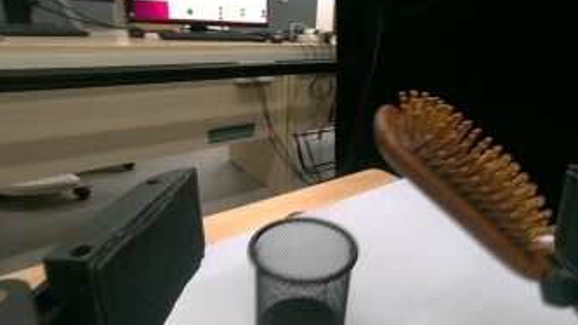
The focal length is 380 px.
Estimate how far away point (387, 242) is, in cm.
49.8
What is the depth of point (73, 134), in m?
1.24
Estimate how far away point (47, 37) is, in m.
1.29
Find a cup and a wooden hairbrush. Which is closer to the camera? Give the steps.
Cup: at (302, 249), depth ≈ 33.9 cm
Wooden hairbrush: at (433, 148), depth ≈ 21.6 cm
Compare the depths: 21.6 < 33.9
Closer: wooden hairbrush
